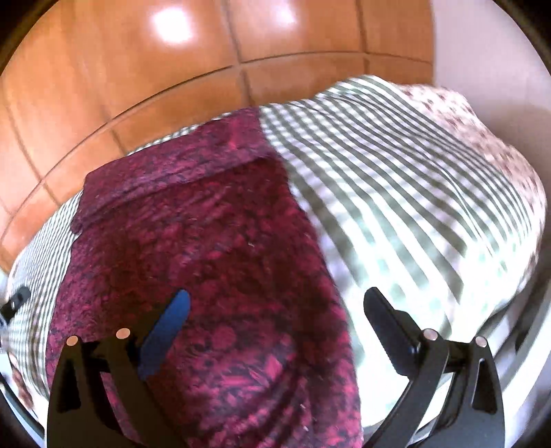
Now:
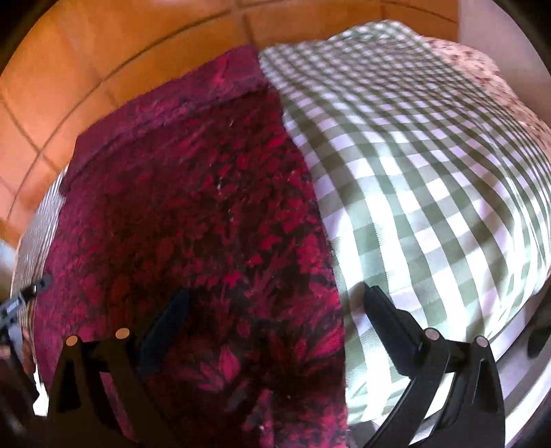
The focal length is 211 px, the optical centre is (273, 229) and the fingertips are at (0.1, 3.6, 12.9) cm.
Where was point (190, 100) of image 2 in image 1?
[209, 161]
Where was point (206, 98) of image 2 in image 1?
[223, 161]
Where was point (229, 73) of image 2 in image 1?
[242, 139]
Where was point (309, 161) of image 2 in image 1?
[313, 223]
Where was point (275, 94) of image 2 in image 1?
[281, 164]
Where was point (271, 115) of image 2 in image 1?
[283, 187]
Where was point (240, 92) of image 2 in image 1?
[252, 158]
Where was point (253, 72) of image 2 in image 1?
[262, 140]
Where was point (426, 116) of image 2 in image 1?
[400, 174]
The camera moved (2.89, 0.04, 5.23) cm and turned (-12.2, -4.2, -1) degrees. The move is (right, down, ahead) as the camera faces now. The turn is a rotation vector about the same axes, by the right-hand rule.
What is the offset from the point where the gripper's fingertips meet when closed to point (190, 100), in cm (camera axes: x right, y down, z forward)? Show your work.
Match in image 1: (209, 161)
Lens distortion: too large to triangulate
Depth by eye: about 20.6 cm
Right of the camera: about -10.1 cm
Down from the camera: about -15.7 cm
From the fingertips = (right, down, depth) - fingertips = (-10.1, -15.7, 20.6) - (0.1, 3.6, 12.9) = (-10.2, -19.3, 7.7) cm
Would the fingertips close on that exact spot? no
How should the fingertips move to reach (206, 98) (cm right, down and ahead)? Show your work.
Match in image 1: (223, 161)
Lens distortion: too large to triangulate
Depth by eye: about 20.4 cm
Right of the camera: about -7.9 cm
Down from the camera: about -15.4 cm
From the fingertips = (right, down, depth) - fingertips = (-7.9, -15.4, 20.4) - (0.1, 3.6, 12.9) = (-8.0, -19.0, 7.5) cm
Would the fingertips close on that exact spot? no
